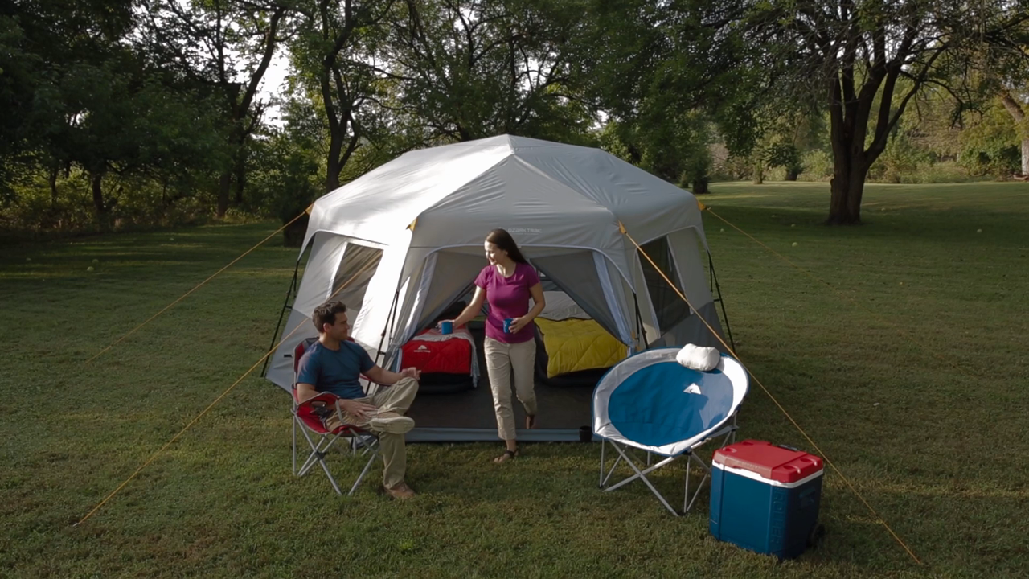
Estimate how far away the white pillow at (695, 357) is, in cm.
443.8
